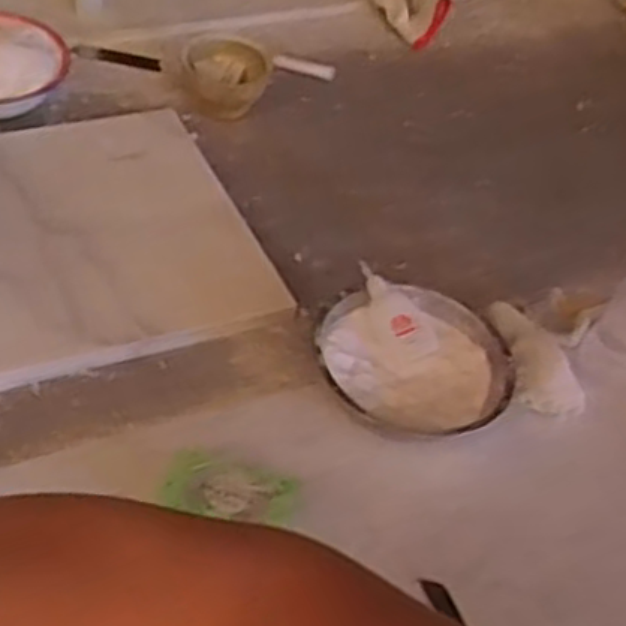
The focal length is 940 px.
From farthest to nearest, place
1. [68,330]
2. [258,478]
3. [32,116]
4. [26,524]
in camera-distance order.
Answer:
[32,116] → [68,330] → [258,478] → [26,524]

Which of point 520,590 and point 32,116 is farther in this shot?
point 32,116

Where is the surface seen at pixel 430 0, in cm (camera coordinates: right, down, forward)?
(14.3, -38.9, 125.7)

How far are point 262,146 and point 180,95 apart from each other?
11.7 cm

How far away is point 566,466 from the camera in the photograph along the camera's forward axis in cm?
78.1

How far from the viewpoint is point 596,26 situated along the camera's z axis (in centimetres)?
136.4

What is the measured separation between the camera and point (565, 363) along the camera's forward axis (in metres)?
0.842

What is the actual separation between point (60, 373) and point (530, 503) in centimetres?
39.3

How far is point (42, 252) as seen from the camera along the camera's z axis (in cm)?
82.3

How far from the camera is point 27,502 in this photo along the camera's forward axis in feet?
0.863

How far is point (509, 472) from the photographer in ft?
2.477

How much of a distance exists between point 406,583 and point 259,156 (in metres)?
0.498

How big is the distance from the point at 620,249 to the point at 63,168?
78.6 centimetres

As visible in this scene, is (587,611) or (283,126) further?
(283,126)

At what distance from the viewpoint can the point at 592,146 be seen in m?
1.304

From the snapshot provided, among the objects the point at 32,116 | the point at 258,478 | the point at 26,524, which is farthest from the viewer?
the point at 32,116

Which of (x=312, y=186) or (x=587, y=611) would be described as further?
(x=312, y=186)

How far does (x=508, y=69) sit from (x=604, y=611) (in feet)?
2.528

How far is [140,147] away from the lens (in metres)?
0.946

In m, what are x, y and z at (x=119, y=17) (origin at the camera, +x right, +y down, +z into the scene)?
(-0.248, -0.371, 1.210)

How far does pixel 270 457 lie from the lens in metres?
0.749

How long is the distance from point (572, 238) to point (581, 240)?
0.012 metres

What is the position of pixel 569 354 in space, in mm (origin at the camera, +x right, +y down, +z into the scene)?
(222, 38, 854)
